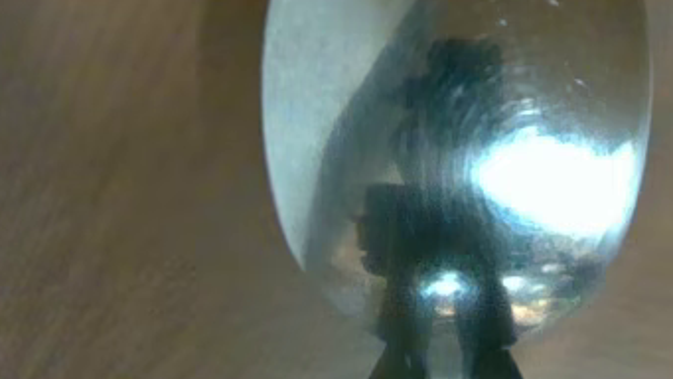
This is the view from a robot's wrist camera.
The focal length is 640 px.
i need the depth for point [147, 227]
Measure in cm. 10.5 centimeters
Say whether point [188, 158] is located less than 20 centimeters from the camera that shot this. Yep
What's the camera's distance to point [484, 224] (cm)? 8.2 centimeters
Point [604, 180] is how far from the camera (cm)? 7.8 centimeters
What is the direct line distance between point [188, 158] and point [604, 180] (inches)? 2.3 inches
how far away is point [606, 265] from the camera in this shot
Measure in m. 0.083 meters
